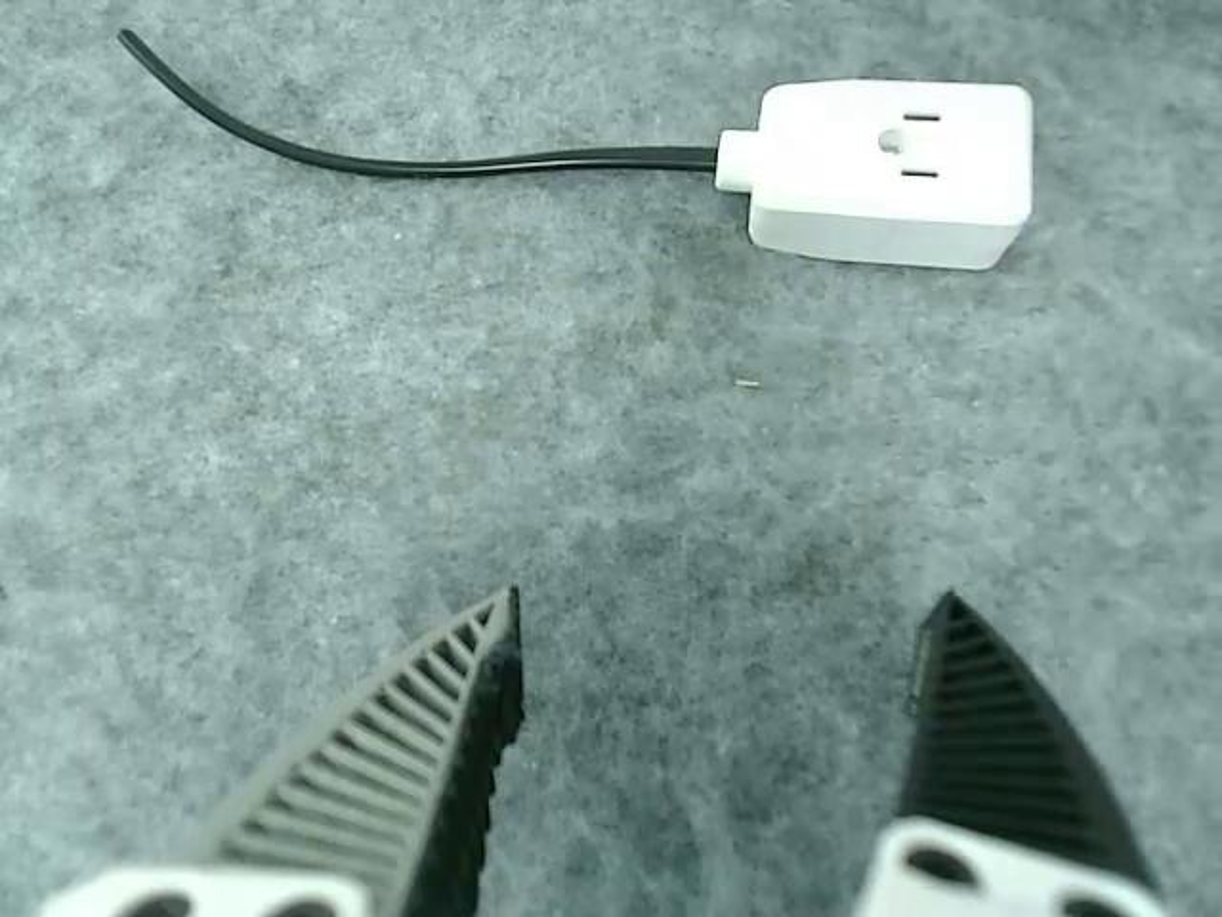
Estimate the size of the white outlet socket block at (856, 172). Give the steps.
True size ~ 5.6 cm
Opposite edges: (716, 168), (1031, 178)
Size in pixels = sqrt((1031 - 716)**2 + (178 - 168)**2) = 315 px
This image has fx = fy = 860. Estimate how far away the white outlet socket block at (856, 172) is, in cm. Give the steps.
Distance = focal length * true size / size in pixels = 860 * 5.6 / 315 = 15.3 cm
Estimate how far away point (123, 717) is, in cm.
14.9
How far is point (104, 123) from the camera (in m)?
0.182
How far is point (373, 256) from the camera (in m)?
0.173
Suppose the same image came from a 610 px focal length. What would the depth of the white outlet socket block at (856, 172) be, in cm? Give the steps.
Distance = focal length * true size / size in pixels = 610 * 5.6 / 315 = 10.8 cm
